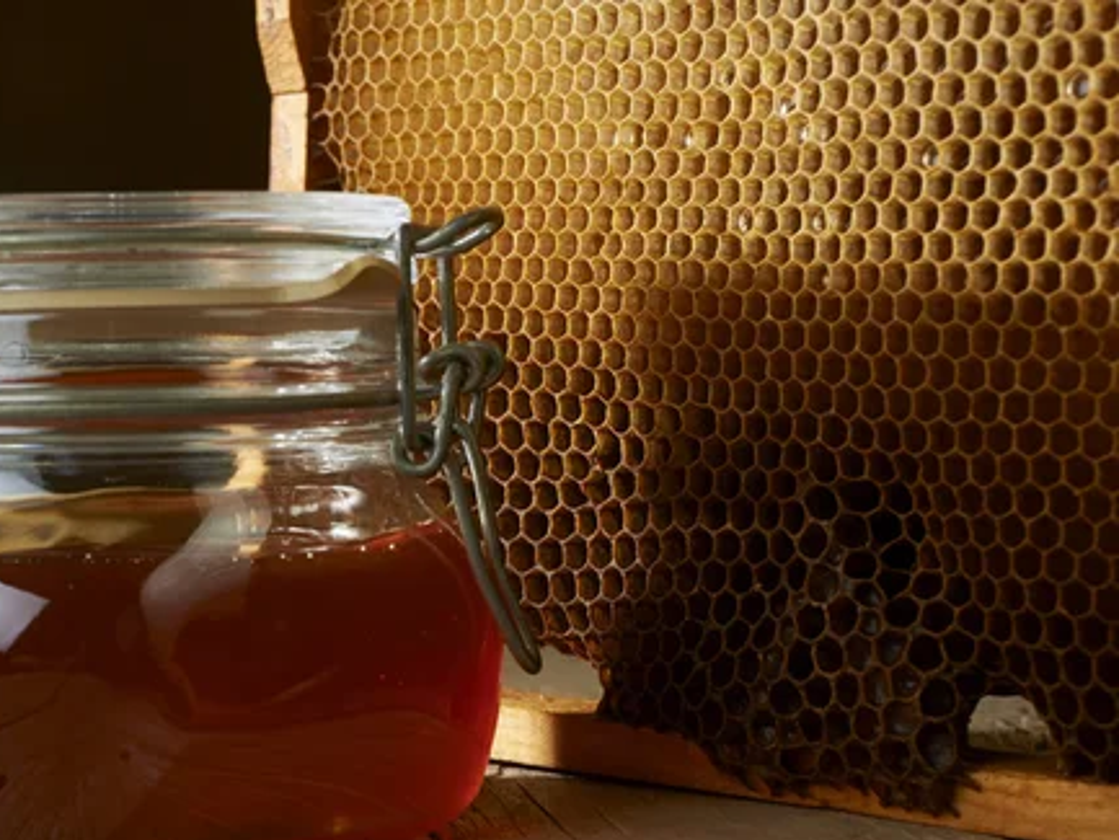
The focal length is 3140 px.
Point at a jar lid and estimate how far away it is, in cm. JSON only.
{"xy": [94, 249], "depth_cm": 44.6}
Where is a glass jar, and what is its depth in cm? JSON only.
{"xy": [125, 536], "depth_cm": 44.1}
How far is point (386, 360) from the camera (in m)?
0.469
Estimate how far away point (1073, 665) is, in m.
0.473
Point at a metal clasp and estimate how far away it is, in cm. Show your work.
Location: (456, 412)
Opposite edges: (425, 231), (528, 670)
Apparent size = √((528 - 425)² + (670 - 231)²) = 451 px
Physical size ≈ 6.7 cm
Distance from the camera = focal length · physical size / apparent size = 3140 · 6.7 / 451 = 46.6 cm
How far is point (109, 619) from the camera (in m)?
0.433
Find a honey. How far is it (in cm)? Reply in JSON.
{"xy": [133, 701], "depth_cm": 43.4}
